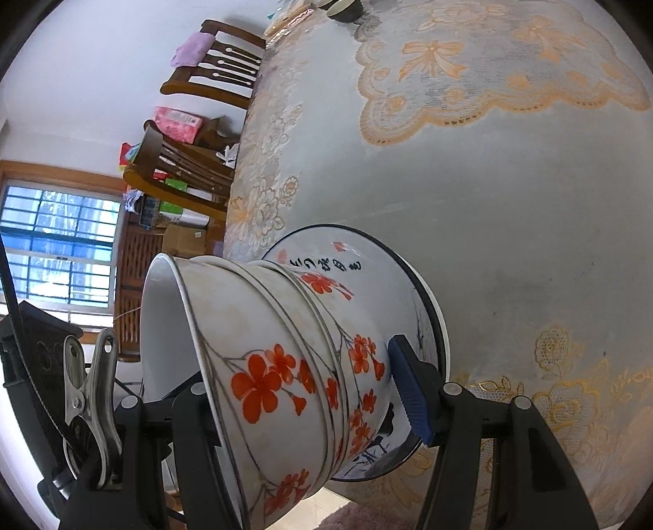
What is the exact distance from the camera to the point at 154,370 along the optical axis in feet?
0.409

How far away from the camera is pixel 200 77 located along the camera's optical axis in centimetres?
67.2

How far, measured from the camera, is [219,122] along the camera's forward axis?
139.1 centimetres

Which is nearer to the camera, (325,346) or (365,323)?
(325,346)

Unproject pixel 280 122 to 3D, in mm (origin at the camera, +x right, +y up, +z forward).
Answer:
(-65, 202, 317)

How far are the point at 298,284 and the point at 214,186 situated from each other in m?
0.829

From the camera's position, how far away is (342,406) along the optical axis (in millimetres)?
84

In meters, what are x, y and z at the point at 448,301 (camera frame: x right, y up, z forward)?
(0.079, -0.023, 0.150)

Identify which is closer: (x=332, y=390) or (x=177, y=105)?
(x=332, y=390)

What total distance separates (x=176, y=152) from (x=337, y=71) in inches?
27.97

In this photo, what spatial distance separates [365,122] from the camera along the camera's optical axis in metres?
0.215

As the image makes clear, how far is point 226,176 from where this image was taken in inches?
35.68

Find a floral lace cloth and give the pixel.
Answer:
(514,182)

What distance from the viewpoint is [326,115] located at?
253 mm

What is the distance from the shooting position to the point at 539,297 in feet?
0.359

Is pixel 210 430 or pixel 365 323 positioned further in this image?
pixel 365 323

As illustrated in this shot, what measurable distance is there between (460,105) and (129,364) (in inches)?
87.35

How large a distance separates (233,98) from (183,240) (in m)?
1.039
